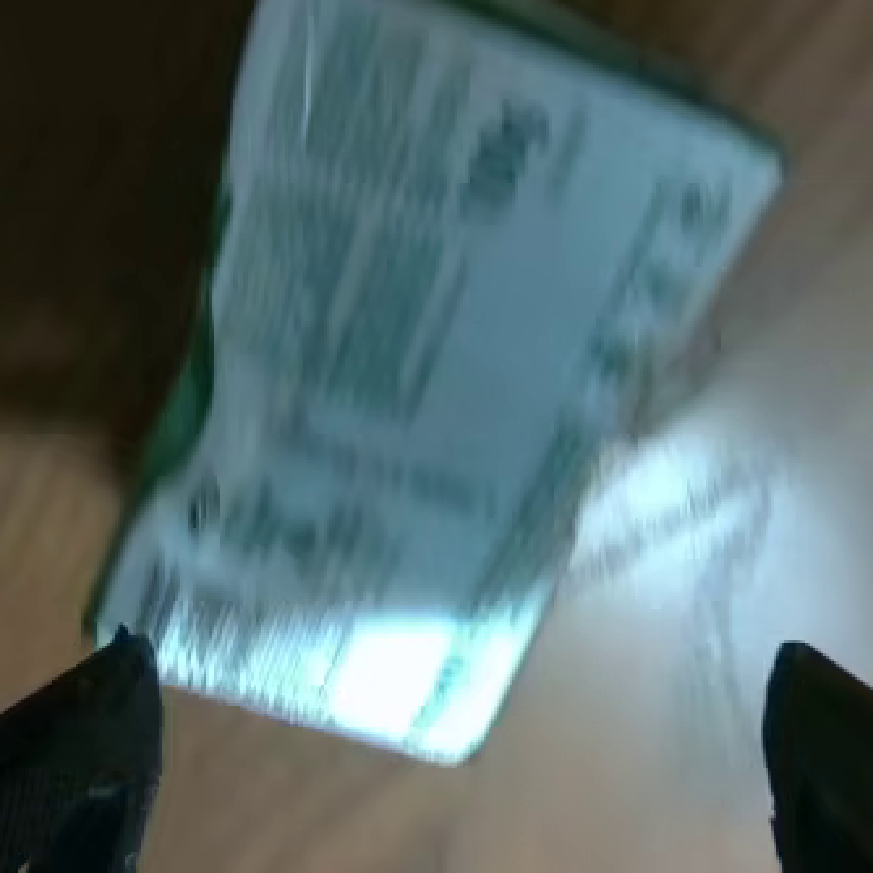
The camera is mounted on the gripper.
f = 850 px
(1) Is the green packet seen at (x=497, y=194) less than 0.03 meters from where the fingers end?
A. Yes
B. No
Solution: B. No
